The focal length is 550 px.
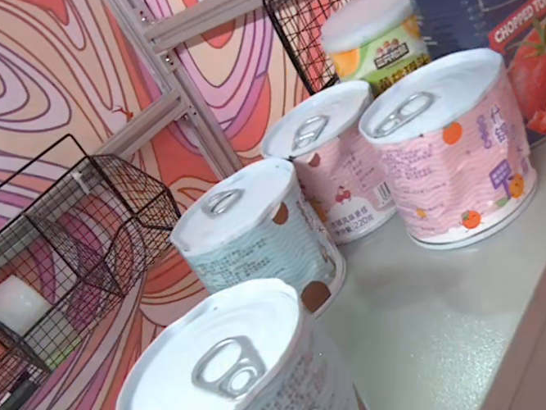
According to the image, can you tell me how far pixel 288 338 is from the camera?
17.9cm

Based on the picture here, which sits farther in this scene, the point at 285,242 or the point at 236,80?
the point at 236,80

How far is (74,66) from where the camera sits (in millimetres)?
874

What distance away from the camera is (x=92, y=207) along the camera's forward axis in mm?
845

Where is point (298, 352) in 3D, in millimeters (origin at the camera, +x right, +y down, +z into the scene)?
(9, 45, 174)

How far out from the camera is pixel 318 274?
29.1cm

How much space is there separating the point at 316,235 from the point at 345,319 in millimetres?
44

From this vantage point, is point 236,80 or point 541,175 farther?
point 236,80

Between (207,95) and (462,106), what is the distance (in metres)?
0.740

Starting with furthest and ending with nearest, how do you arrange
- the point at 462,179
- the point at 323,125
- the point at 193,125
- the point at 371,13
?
1. the point at 193,125
2. the point at 371,13
3. the point at 323,125
4. the point at 462,179

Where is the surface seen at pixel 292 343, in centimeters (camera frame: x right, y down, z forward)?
(0.7, 4.2, 17.3)

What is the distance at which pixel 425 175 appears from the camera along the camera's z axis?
0.838 feet

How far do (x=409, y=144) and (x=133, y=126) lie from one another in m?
0.702

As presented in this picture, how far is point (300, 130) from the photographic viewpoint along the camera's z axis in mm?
341

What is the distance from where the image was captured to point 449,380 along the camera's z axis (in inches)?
8.01

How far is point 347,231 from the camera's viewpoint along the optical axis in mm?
334

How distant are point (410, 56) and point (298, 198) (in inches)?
4.88

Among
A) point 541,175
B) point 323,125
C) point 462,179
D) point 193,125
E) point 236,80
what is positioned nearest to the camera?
point 462,179

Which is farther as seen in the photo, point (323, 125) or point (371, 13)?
point (371, 13)

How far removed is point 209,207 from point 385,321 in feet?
0.391

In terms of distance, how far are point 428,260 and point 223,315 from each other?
11.7cm

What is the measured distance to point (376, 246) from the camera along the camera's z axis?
31.5cm

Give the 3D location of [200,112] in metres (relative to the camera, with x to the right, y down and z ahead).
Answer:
(-0.108, -0.130, 0.961)
